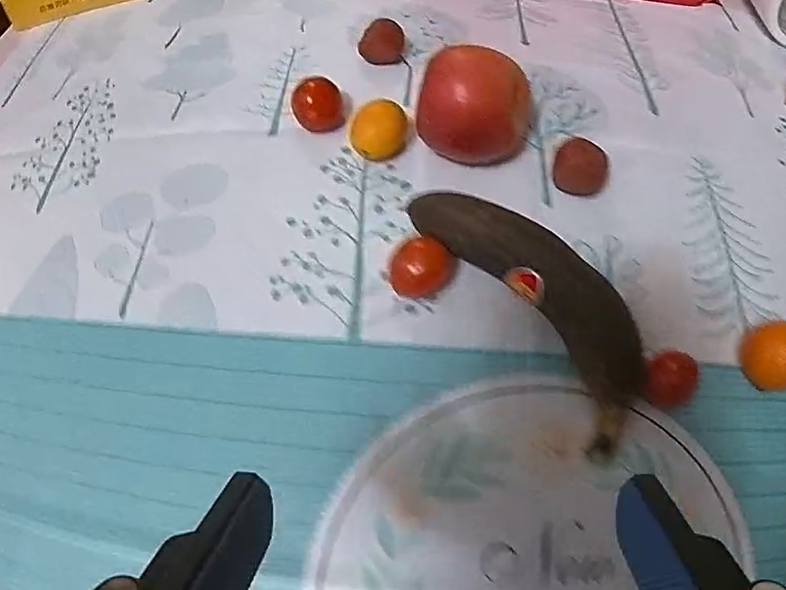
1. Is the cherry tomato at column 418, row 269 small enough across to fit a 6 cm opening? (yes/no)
yes
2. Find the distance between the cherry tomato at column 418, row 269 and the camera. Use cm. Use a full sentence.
The camera is separated from the cherry tomato at column 418, row 269 by 25.2 cm.
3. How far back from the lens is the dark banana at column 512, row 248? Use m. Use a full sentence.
The z-distance from the camera to the dark banana at column 512, row 248 is 0.249 m.
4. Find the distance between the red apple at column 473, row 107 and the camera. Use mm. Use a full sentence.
The range from the camera to the red apple at column 473, row 107 is 260 mm.
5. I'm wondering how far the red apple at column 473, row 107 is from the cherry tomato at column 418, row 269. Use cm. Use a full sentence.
The vector from the cherry tomato at column 418, row 269 to the red apple at column 473, row 107 has a length of 8.9 cm.
